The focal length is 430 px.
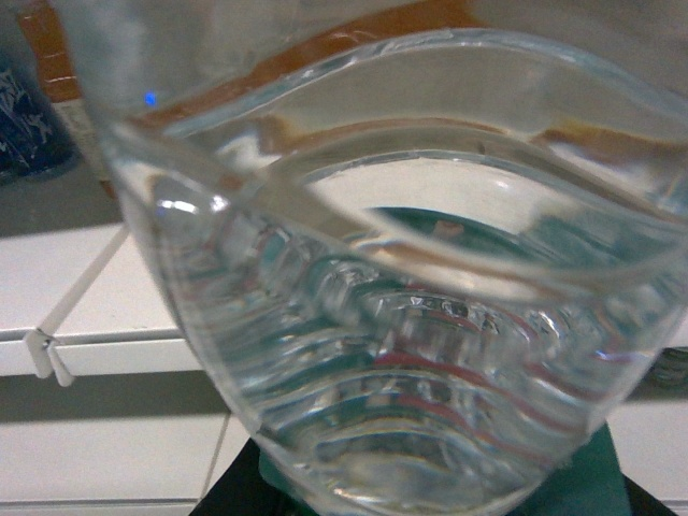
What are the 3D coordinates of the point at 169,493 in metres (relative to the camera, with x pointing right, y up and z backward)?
(-0.216, -0.266, -0.502)

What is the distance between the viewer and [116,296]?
1.095 feet

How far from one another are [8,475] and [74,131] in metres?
0.473

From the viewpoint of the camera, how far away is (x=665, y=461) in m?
0.446

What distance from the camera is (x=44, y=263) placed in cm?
38.0

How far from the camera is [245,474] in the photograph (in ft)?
0.214

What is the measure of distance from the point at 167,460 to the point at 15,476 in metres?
0.214

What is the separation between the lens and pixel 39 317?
31.6 cm

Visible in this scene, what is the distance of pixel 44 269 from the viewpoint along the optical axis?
37.2 cm

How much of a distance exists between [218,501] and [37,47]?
47.6 centimetres

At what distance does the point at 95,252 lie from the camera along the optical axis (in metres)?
0.382

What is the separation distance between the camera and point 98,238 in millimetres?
401

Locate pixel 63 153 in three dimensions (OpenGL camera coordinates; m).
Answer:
(-0.376, 0.150, -0.552)

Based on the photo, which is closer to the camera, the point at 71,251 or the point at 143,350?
the point at 143,350

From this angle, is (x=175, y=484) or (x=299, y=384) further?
(x=175, y=484)

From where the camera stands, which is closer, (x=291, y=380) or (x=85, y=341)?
(x=291, y=380)

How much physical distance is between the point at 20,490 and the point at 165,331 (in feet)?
1.489

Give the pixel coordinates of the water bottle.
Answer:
(398, 312)
